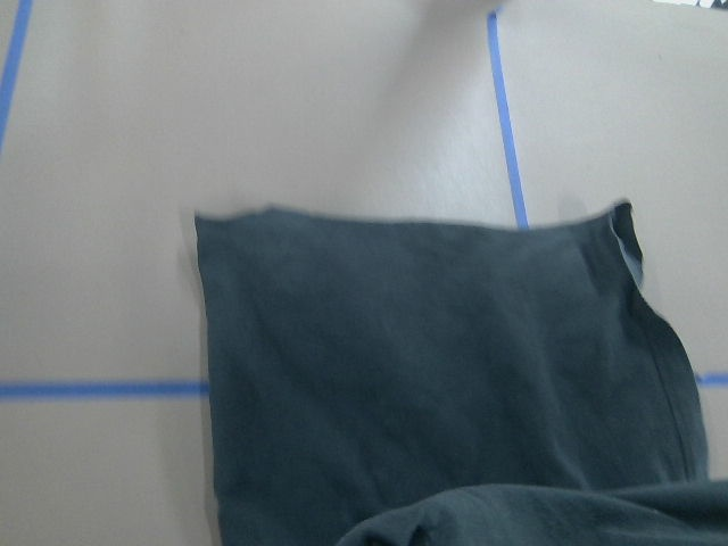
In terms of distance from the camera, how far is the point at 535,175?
0.458 meters

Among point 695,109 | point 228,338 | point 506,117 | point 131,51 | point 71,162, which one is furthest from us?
point 695,109

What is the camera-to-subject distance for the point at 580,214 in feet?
1.493

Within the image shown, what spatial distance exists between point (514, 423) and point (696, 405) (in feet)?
0.479

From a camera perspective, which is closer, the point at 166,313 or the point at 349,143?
the point at 166,313

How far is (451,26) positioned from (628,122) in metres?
0.190

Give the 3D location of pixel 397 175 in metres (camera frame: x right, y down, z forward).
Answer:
(0.027, -0.082, 0.432)

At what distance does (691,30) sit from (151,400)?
0.634m

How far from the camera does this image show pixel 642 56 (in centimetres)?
53.3

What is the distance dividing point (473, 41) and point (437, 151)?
5.16 inches

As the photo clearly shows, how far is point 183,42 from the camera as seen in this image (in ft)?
1.430

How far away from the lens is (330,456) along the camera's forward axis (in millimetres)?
337

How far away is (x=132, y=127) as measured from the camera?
40.2 centimetres

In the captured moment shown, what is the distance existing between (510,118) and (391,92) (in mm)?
109

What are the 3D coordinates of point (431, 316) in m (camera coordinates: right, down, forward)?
(0.048, 0.029, 0.381)

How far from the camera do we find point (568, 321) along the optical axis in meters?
0.403

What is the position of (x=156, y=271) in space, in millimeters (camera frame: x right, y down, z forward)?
(-145, -3, 368)

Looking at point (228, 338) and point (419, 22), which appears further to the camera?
point (419, 22)

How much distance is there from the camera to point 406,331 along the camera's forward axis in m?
0.374

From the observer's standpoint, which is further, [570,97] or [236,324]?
[570,97]

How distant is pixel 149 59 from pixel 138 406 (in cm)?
27.3

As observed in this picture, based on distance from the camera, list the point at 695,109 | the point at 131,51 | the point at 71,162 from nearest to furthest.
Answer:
the point at 71,162 < the point at 131,51 < the point at 695,109

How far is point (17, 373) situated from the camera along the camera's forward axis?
329 mm
